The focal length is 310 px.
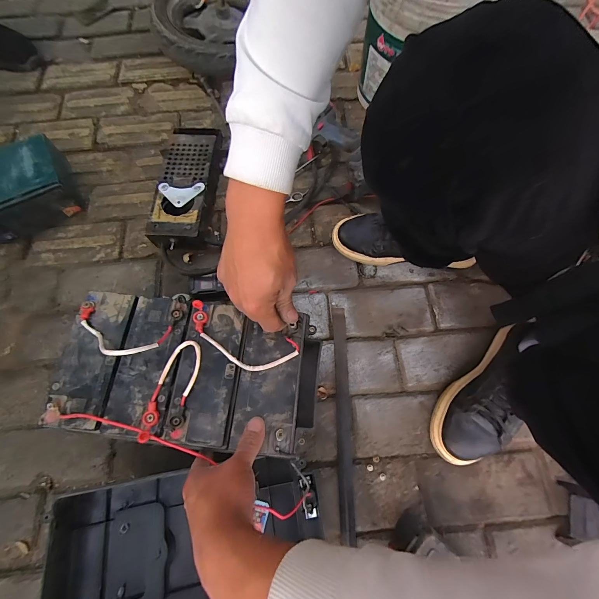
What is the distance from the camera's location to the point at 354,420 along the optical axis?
52.4 centimetres

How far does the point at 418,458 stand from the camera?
0.508 metres

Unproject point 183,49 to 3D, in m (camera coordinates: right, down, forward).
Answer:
(-0.261, -0.565, 0.691)

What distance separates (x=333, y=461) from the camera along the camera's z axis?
1.649ft

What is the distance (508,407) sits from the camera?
0.459 m

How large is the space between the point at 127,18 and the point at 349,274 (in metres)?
0.977

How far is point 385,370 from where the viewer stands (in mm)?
552

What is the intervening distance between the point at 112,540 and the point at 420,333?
58.0 centimetres

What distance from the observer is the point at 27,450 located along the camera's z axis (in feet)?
1.655

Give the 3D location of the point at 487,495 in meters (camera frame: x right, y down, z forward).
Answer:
(0.298, 0.310, 0.484)

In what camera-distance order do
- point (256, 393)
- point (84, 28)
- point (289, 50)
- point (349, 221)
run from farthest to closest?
point (84, 28) > point (349, 221) > point (256, 393) > point (289, 50)

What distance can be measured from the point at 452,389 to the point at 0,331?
836 mm

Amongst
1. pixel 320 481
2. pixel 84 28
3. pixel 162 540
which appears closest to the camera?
pixel 162 540

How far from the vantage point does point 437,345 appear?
1.865 feet

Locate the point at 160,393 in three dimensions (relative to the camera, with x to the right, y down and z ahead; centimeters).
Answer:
(-17.0, 11.5, 37.2)

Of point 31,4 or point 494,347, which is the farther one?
point 31,4

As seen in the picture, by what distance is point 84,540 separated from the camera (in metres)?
0.421

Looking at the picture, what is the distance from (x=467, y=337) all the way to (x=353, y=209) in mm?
342

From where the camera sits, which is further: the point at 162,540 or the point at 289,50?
the point at 162,540

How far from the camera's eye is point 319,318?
23.13 inches

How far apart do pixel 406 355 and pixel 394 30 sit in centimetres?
59.8

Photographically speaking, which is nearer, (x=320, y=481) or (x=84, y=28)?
(x=320, y=481)

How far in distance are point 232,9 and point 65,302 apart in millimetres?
789
